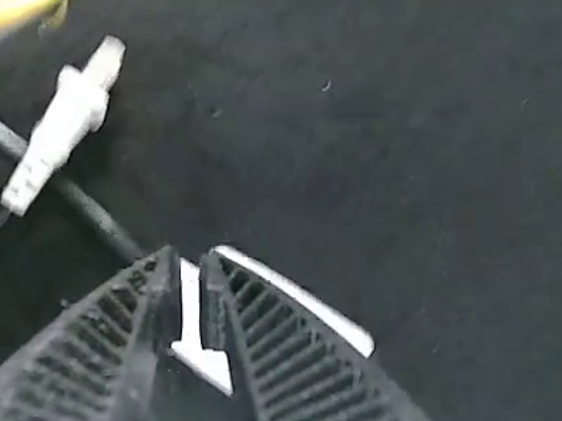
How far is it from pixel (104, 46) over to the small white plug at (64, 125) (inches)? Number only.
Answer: 1.3
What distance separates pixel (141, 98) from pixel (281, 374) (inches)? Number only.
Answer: 4.8
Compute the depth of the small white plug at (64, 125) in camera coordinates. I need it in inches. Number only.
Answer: 6.9
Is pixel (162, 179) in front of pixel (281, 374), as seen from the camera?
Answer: no
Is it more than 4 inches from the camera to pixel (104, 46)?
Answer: yes
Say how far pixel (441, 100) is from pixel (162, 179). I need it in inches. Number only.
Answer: 3.7
